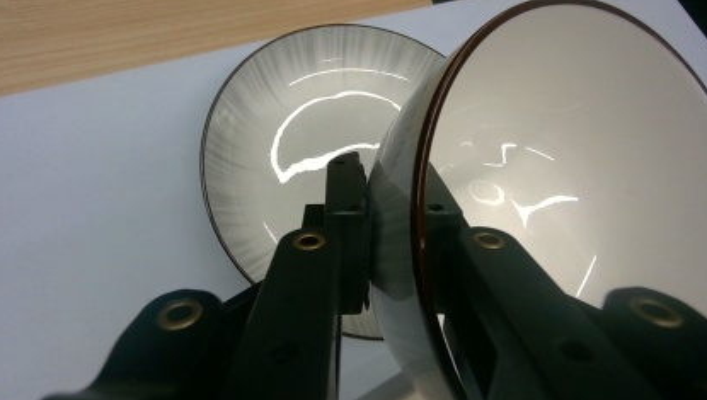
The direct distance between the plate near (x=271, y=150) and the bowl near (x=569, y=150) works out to 5.9 inches.
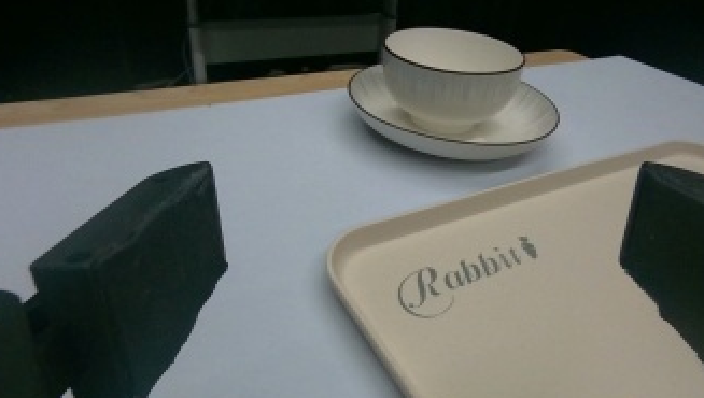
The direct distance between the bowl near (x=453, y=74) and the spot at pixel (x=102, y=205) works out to 9.5 inches.
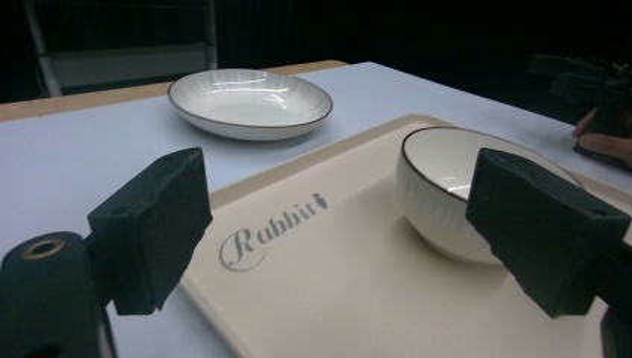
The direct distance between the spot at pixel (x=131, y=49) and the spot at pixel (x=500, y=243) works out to 73.5 inches.
